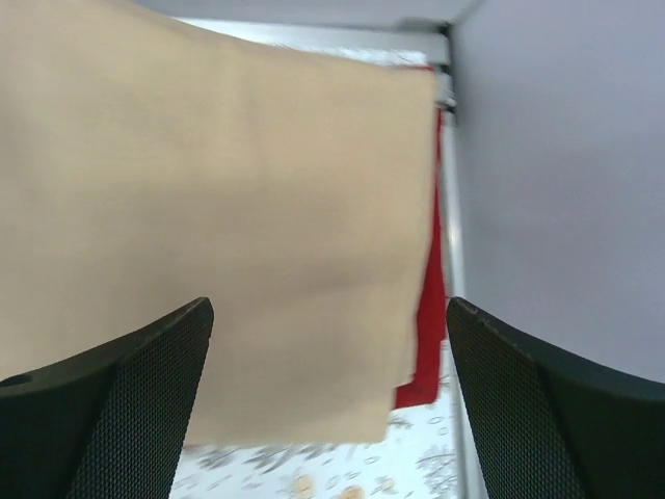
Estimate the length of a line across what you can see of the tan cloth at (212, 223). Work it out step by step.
Real span ≈ 22.7 cm
Edges: (206, 442), (218, 34)
Span in the image = √((218 - 206)² + (442 - 34)²) = 408 px
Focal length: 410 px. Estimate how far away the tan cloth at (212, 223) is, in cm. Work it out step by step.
Distance = focal length × real span / span in the image = 410 × 22.7 / 408 = 22.8 cm
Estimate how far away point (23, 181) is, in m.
0.202
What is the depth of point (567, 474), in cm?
7.3
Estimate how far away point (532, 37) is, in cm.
24.7
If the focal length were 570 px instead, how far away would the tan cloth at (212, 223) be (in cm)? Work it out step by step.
Distance = focal length × real span / span in the image = 570 × 22.7 / 408 = 31.7 cm
